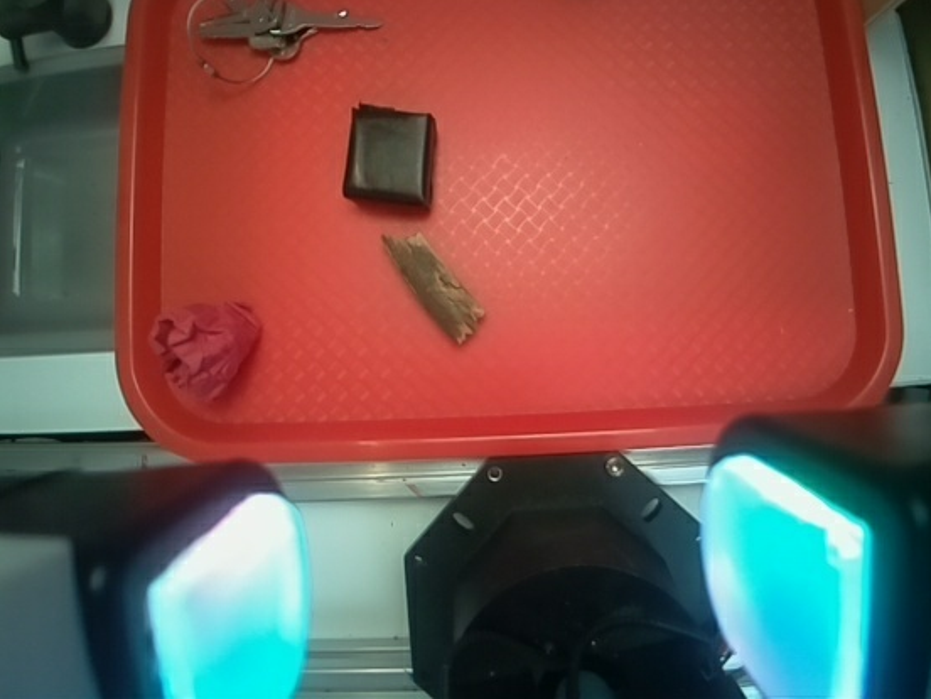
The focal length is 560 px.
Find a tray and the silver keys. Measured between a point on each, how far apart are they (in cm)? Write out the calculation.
Tray: at (675, 193), depth ≈ 30.0 cm
Silver keys: at (270, 21), depth ≈ 29.5 cm
Difference in the image plane ≈ 24.0 cm
Depth difference = 30.0 − 29.5 = 0.5 cm
Total distance = √(difference in the image plane² + depth difference²) = √(24.0² + 0.5²) = 24.0 cm
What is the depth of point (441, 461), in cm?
28.4
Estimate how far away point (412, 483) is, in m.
0.283
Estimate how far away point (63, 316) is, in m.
0.293
